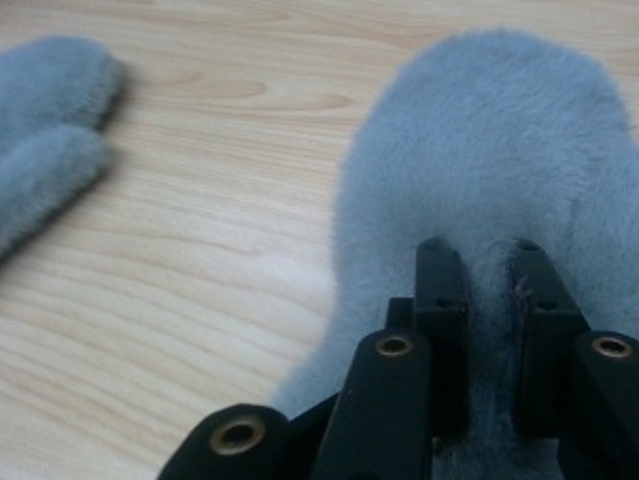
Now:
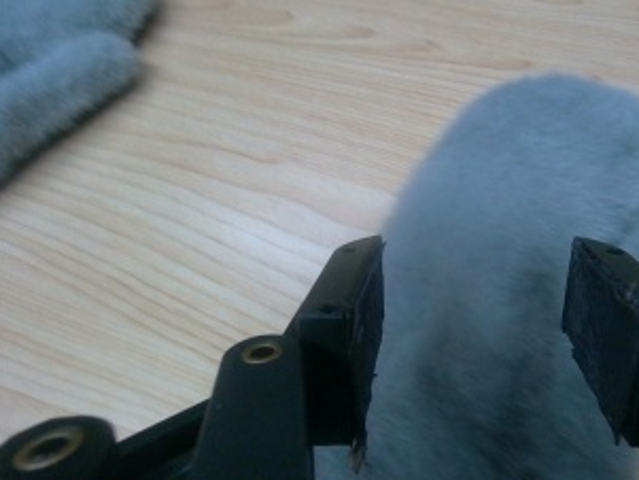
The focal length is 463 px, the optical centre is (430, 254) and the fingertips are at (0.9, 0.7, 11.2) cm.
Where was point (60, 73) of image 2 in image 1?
[22, 175]
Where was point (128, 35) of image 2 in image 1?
[93, 122]
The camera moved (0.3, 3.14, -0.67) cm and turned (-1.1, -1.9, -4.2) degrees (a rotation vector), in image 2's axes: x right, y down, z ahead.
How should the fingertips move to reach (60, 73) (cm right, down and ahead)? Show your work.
Match in image 1: (22, 175)
Lens distortion: small
Corrected for the turn = (22, 175) rotated by (1.1, 1.9, 4.2) degrees = (54, 140)
Parallax in y = 140 − 73 = 67 px
Pixels from centre = 140 − 254 = -114 px
Depth = (focal length × move down − pixels from centre × move ahead) / parallax = (463 × 3.14 − (-114) × (-0.67)) / 67 = (1453.82 − 76.38) / 67 = 1377.44 / 67 = 20.6 cm
Right of the camera ≈ -16.7 cm
Down from the camera ≈ -8.2 cm
From the fingertips = (right, down, depth) − fingertips = (-16.7, -8.2, 20.6) − (0.9, 0.7, 11.2) = (-17.6, -8.9, 9.4) cm
Between the fingers? no
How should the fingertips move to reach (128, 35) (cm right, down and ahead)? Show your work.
Match in image 1: (93, 122)
Lens distortion: small
Corrected for the turn = (93, 122) rotated by (1.1, 1.9, 4.2) degrees = (125, 92)
Parallax in y = 92 − 35 = 57 px
Pixels from centre = 92 − 254 = -162 px
Depth = (focal length × move down − pixels from centre × move ahead) / parallax = (463 × 3.14 − (-162) × (-0.67)) / 57 = (1453.82 − 108.54) / 57 = 1345.28 / 57 = 23.6 cm
Right of the camera ≈ -15.6 cm
Down from the camera ≈ -11.3 cm
From the fingertips = (right, down, depth) − fingertips = (-15.6, -11.3, 23.6) − (0.9, 0.7, 11.2) = (-16.5, -12.0, 12.4) cm
Between the fingers? no
